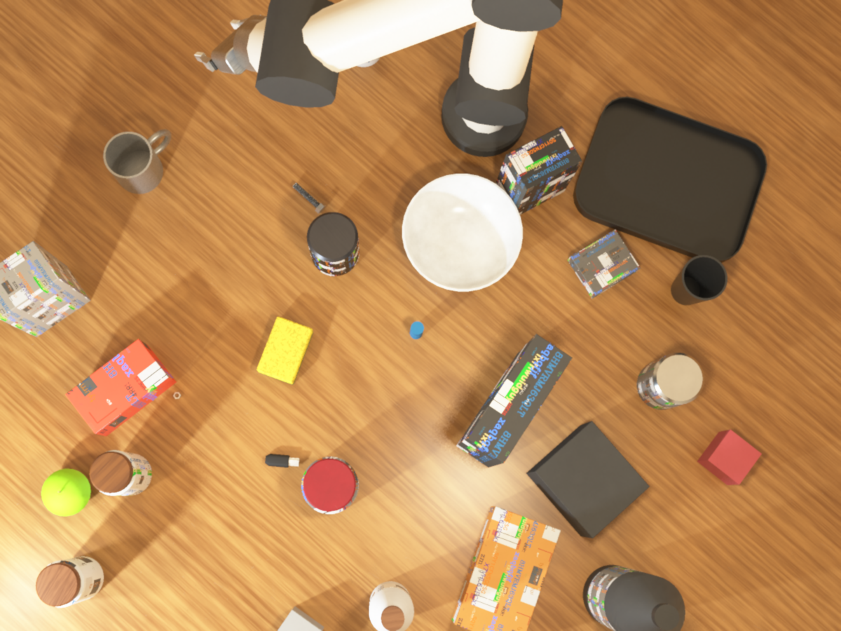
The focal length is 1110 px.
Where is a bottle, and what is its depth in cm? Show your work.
Position in the image: (391, 607)
Edges: (369, 606), (413, 606)
Apparent size = 413 - 369 = 44 px
Physical size: about 5.7 cm
Distance from the camera = focal length * physical size / apparent size = 1110 * 5.7 / 44 = 143.8 cm
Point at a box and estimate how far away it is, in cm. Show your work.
Position in the image: (514, 402)
Edges: (494, 388), (535, 415)
Apparent size = sqrt((535 - 494)^2 + (415 - 388)^2) = 49 px
Physical size: about 6.5 cm
Distance from the camera = focal length * physical size / apparent size = 1110 * 6.5 / 49 = 147.2 cm
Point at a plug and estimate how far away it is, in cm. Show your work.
Position in the image: (281, 460)
Edges: (265, 459), (298, 462)
Apparent size = sqrt((298 - 265)^2 + (462 - 459)^2) = 33 px
Physical size: about 4.9 cm
Distance from the camera = focal length * physical size / apparent size = 1110 * 4.9 / 33 = 164.8 cm
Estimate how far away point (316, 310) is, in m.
1.68
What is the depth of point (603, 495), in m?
1.56
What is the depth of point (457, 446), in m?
1.64
